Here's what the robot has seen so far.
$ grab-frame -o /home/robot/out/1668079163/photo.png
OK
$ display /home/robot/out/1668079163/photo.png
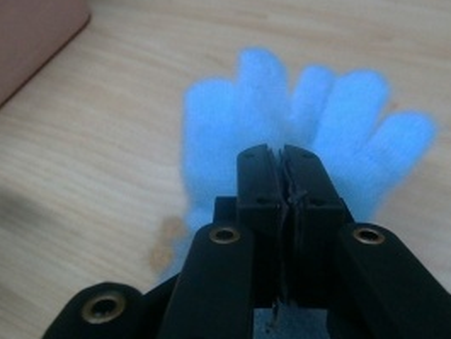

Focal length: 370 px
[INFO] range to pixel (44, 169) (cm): 24.2
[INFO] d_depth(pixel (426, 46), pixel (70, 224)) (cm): 3.5
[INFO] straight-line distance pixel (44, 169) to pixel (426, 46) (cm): 27.2
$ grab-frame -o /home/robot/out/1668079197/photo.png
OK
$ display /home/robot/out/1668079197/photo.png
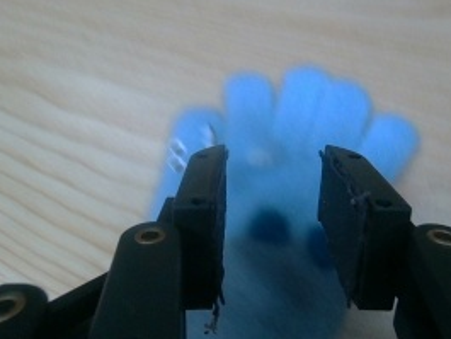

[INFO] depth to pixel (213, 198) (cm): 7.6
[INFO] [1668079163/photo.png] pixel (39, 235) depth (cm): 21.6
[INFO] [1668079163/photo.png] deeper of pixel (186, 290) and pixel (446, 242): pixel (446, 242)
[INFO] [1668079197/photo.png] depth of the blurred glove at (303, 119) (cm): 13.8
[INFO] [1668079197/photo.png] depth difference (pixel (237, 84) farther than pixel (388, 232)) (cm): 8.1
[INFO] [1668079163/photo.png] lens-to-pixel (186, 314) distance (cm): 5.1
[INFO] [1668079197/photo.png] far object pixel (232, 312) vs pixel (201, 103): pixel (201, 103)
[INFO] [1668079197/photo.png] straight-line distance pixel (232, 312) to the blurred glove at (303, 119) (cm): 7.2
